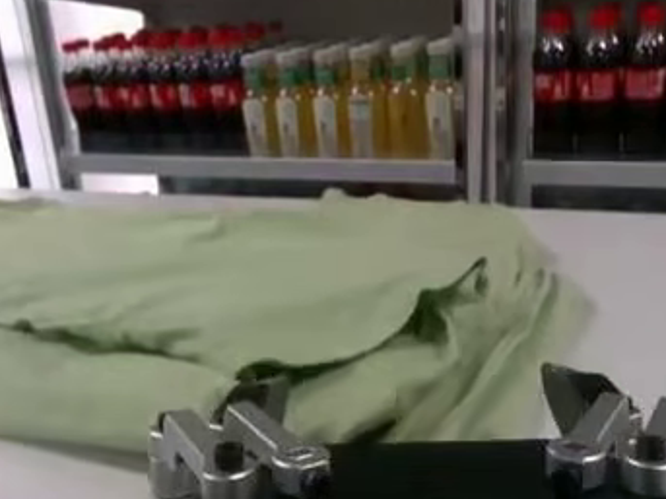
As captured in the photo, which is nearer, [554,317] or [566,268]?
[554,317]

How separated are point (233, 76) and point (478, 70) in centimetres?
50.3

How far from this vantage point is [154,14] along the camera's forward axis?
5.358ft

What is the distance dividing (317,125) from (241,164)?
171mm

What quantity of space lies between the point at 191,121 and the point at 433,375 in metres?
1.114

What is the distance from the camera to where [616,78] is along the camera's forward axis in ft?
3.168

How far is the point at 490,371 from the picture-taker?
30.0 cm

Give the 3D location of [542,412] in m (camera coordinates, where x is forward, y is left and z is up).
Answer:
(0.276, -0.093, -0.072)

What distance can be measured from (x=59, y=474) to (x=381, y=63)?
3.269 ft

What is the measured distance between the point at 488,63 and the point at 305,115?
0.384m

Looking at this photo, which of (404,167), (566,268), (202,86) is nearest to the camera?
(566,268)

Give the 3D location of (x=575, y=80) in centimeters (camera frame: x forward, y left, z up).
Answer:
(99.3, -38.9, 27.1)

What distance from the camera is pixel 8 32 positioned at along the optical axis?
7.420 feet

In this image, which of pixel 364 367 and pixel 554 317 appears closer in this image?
pixel 364 367

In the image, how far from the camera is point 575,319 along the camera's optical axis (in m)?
0.352

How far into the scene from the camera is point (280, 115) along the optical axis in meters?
1.209

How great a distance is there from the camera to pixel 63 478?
27.0cm

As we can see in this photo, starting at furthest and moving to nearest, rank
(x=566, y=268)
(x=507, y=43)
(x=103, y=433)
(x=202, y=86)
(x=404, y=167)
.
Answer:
(x=202, y=86) > (x=404, y=167) > (x=507, y=43) > (x=566, y=268) > (x=103, y=433)

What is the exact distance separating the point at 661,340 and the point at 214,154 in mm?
1072

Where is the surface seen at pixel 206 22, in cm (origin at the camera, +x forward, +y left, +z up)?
(157.6, 29.7, 54.3)

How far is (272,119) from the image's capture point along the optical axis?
1.225m

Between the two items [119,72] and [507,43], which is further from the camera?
[119,72]

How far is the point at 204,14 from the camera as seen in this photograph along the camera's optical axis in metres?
1.571
